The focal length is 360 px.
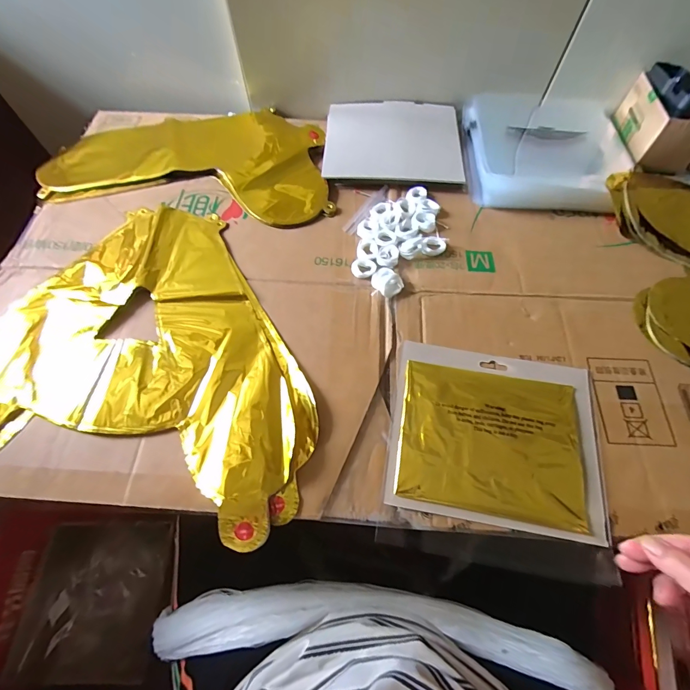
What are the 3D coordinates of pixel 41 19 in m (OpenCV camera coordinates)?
(-0.651, -0.697, 0.763)

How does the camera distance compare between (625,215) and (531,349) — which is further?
(625,215)

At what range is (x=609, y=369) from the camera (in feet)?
1.24

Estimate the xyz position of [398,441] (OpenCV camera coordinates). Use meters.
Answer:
(0.051, 0.092, 0.342)

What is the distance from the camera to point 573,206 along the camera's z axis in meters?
0.47

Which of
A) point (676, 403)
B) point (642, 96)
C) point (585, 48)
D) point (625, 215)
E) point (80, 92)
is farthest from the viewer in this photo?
point (80, 92)

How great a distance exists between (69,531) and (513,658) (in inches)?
30.95

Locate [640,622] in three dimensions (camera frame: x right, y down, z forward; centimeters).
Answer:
(41.7, 39.2, 50.3)

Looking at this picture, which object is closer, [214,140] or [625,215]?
[625,215]

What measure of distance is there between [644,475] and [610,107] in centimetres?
58.1

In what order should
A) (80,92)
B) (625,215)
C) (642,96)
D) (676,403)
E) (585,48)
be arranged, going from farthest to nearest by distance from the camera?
(80,92)
(585,48)
(642,96)
(625,215)
(676,403)

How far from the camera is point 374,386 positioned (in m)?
0.37

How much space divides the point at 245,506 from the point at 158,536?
0.54 meters

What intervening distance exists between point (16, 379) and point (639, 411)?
0.64m

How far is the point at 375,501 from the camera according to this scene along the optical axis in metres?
0.33

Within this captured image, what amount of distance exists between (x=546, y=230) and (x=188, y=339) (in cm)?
46.4

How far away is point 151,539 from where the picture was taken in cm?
69.2

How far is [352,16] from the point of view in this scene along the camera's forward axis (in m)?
0.55

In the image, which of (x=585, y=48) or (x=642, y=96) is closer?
(x=642, y=96)

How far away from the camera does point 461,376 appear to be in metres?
0.37

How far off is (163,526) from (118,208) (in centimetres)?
58.5

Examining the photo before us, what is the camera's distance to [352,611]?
1.339ft

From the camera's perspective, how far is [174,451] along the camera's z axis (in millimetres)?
331
